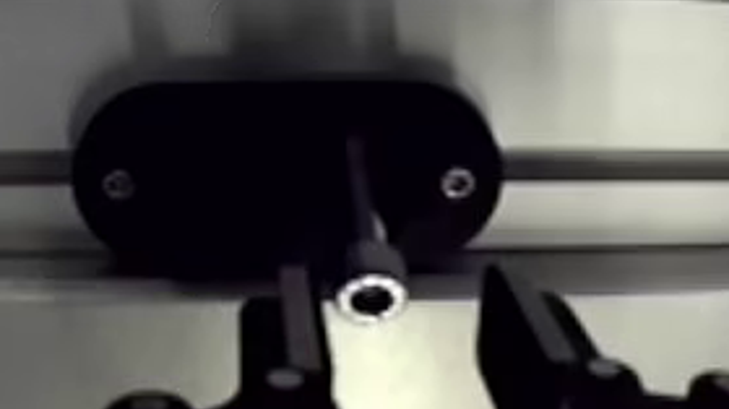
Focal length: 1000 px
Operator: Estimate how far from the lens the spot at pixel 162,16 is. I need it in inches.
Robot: 8.9 inches.
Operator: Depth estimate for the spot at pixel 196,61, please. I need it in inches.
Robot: 9.1 inches.
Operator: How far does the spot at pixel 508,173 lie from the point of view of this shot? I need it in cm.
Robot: 25.7 centimeters.
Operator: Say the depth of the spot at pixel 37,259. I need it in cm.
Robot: 24.9 centimeters.
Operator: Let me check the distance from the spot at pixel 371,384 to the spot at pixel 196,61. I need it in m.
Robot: 0.097 meters.
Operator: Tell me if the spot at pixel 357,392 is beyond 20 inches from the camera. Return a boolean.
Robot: False
